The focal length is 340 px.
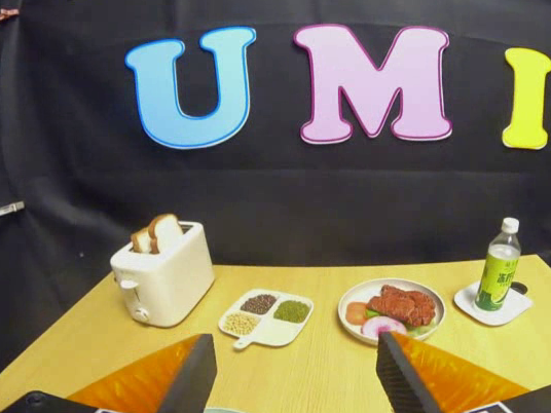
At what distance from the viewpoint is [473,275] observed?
0.686 metres

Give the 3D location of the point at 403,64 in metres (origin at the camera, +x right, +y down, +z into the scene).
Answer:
(0.279, -0.365, 0.648)

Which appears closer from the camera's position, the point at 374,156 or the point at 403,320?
the point at 403,320

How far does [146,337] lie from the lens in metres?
0.578

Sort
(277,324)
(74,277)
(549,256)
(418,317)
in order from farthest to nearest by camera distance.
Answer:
(74,277) > (549,256) > (277,324) > (418,317)

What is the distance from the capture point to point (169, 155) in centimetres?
79.5

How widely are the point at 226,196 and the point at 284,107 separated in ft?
0.916

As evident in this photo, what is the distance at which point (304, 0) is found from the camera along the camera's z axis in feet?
2.051

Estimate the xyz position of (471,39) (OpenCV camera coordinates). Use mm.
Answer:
(453, -457, 602)

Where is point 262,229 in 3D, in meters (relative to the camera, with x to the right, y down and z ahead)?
(-0.032, 0.065, 0.831)

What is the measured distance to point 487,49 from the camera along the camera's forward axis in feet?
1.981

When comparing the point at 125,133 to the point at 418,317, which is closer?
the point at 418,317

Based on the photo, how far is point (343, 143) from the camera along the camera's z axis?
0.733m

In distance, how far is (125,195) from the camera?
0.850 meters

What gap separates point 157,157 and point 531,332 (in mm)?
930

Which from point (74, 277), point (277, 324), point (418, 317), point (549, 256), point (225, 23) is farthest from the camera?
point (74, 277)

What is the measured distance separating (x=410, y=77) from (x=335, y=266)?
560 mm

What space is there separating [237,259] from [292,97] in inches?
19.07

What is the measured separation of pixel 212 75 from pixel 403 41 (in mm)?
443

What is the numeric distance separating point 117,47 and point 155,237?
1.867ft

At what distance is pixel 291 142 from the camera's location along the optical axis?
747 millimetres

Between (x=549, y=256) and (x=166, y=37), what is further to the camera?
(x=549, y=256)

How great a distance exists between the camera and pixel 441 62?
24.92 inches
